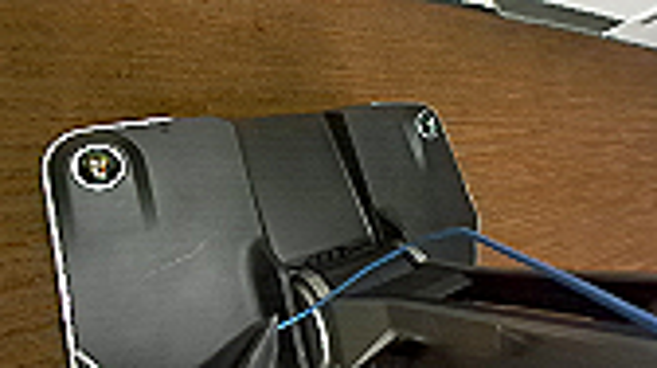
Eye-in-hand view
Operator: Where along the depth axis is the spot at pixel (154, 84), counting from the camera? Answer in a sentence.
Robot: The camera is separated from the spot at pixel (154, 84) by 636mm.
Operator: Where along the depth axis is the spot at pixel (131, 205), counting from the camera? Answer in a sentence.
Robot: The camera is separated from the spot at pixel (131, 205) by 426mm.
Operator: Where along the depth axis is the spot at pixel (201, 72), counting from the camera? Answer in a sentence.
Robot: The camera is separated from the spot at pixel (201, 72) by 710mm.
Operator: Where along the depth axis is the spot at pixel (177, 315), counting from the camera? Answer in a sentence.
Robot: The camera is separated from the spot at pixel (177, 315) by 420mm.
Operator: Where along the depth axis is the spot at pixel (545, 334), counting from the camera? Answer in a sentence.
Robot: The camera is separated from the spot at pixel (545, 334) by 200mm.
Operator: Where along the depth axis is the spot at pixel (248, 185), counting from the camera? Answer in a sentence.
Robot: The camera is separated from the spot at pixel (248, 185) by 493mm.
